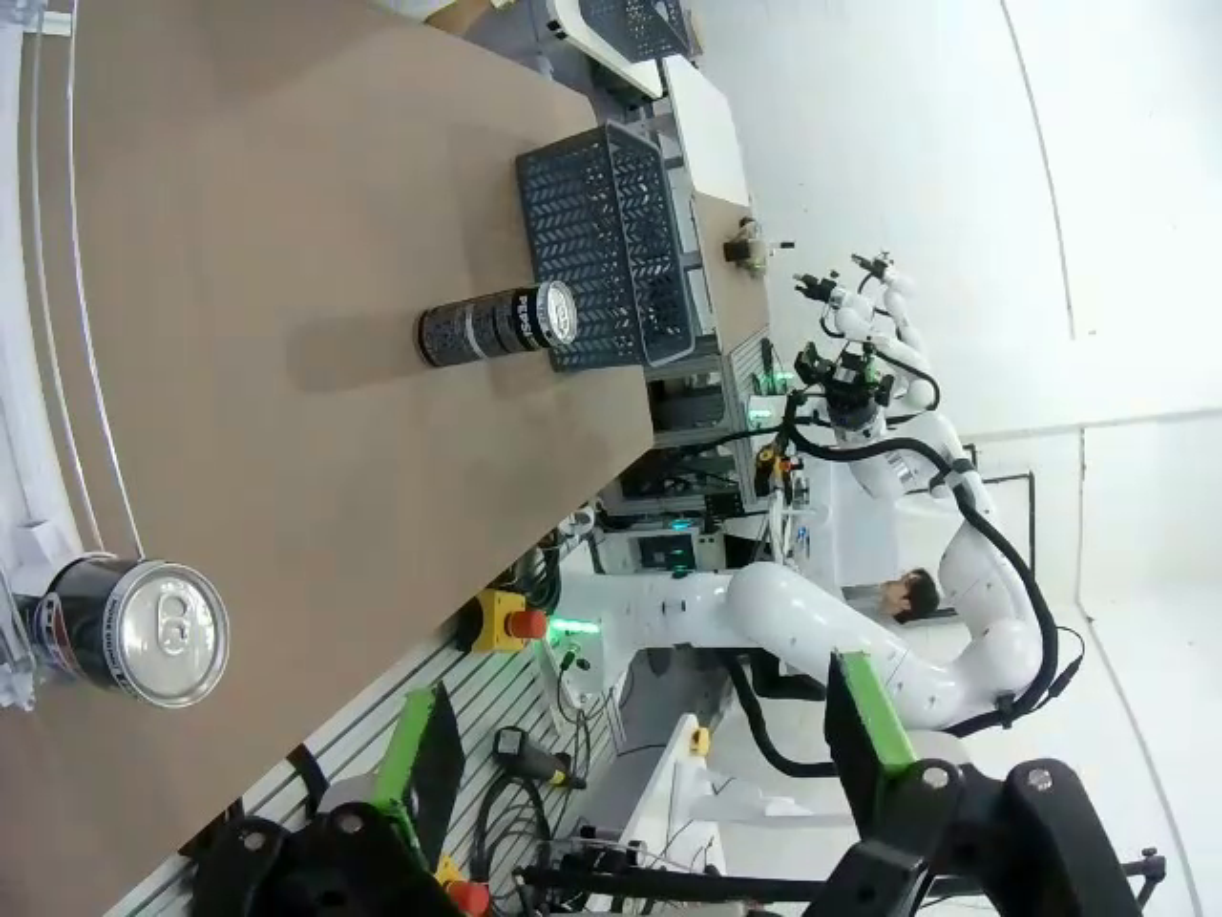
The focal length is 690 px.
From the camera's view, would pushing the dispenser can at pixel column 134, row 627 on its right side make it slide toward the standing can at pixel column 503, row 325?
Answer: no
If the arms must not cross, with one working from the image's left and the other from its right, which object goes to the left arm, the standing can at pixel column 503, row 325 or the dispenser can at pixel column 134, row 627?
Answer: the dispenser can
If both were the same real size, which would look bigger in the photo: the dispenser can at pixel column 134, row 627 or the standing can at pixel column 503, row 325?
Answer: the dispenser can
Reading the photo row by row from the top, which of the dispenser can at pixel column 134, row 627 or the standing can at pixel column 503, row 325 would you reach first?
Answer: the standing can
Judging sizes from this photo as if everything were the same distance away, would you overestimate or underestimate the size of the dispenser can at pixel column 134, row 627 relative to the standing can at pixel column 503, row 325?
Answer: overestimate
